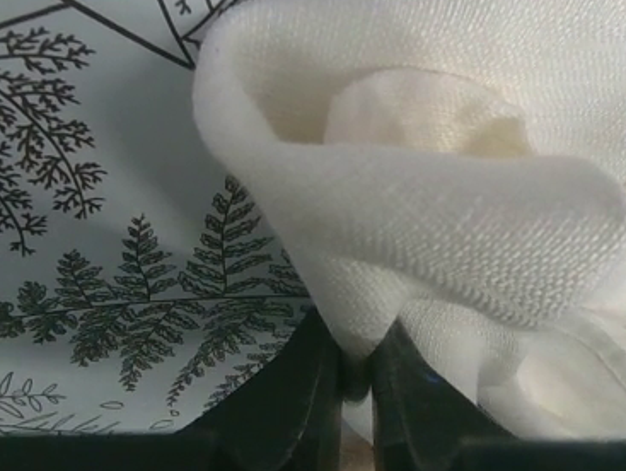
Comparing pixel column 4, row 391 with pixel column 411, row 197, the object at greater depth is pixel column 4, row 391.
The depth of pixel column 241, row 19 is 3.6in.
Pixel column 451, row 279 lies at roughly 4.2in from the camera.
The Euclidean distance from pixel column 495, row 398 to pixel column 411, row 197 measures 4.0in.
Of pixel column 154, row 70 and pixel column 495, row 398, the camera is closer to pixel column 154, row 70.
The Euclidean distance from pixel column 324, row 357 to pixel column 4, row 391 measures 2.4in.
The distance separating pixel column 451, row 279 and pixel column 154, row 70 is roughly 2.2in.
